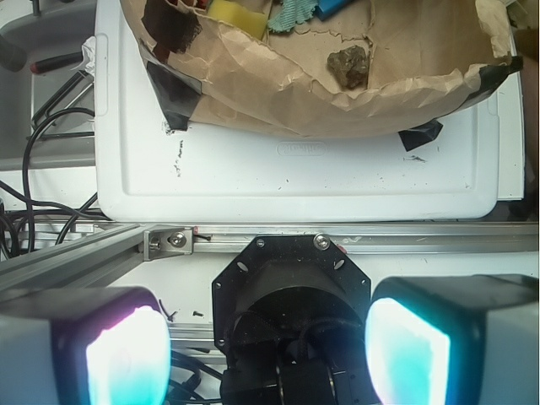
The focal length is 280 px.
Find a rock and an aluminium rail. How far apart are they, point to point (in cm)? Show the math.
Rock: pixel (348, 67), depth ≈ 25.8 cm
Aluminium rail: pixel (228, 240), depth ≈ 28.0 cm
Offset in the image plane ≈ 20.2 cm
Depth offset = 28.0 - 25.8 = 2.2 cm
Total distance = √(offset in the image plane² + depth offset²) = √(20.2² + 2.2²) = 20.3 cm
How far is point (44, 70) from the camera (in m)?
0.297
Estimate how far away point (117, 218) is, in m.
0.286
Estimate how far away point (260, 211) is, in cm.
27.7
